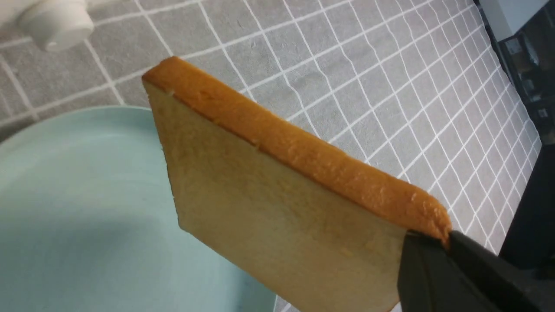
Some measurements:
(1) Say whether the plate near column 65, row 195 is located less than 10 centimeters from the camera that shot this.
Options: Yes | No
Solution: No
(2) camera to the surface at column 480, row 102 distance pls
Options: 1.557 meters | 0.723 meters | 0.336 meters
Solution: 0.723 meters
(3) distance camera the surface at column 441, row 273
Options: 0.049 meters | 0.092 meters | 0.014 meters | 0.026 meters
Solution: 0.092 meters
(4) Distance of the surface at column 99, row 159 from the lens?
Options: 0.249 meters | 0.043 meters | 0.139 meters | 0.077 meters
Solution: 0.249 meters
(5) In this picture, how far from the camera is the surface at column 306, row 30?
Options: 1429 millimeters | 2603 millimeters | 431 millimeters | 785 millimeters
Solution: 431 millimeters
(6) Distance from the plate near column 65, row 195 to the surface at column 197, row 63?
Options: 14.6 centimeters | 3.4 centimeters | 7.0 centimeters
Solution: 14.6 centimeters
